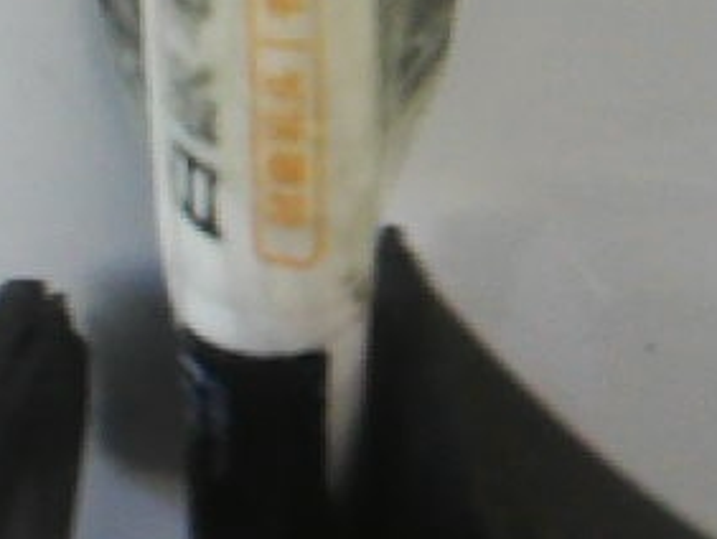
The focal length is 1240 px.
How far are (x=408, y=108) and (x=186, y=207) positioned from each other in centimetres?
2.4

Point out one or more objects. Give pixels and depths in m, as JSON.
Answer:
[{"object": "marker", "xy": [255, 169], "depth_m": 0.092}]

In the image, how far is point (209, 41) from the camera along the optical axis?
0.09 m

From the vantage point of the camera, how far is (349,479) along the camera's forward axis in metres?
0.11

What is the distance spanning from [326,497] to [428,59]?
3.8 cm

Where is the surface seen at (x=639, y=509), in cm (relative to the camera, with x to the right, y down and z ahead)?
(1.7, 1.5, 8.4)

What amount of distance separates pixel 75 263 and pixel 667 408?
62mm

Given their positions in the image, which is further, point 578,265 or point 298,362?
point 578,265

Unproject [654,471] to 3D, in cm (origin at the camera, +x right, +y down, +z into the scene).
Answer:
(3.0, 2.0, 13.9)

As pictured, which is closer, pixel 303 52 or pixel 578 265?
pixel 303 52

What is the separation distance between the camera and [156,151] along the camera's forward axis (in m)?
0.10

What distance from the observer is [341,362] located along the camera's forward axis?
0.10m

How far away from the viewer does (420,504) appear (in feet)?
0.32

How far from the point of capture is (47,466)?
0.10 meters

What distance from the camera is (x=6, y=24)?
0.11 metres

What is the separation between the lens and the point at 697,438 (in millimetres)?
137

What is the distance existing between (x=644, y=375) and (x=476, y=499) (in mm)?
52
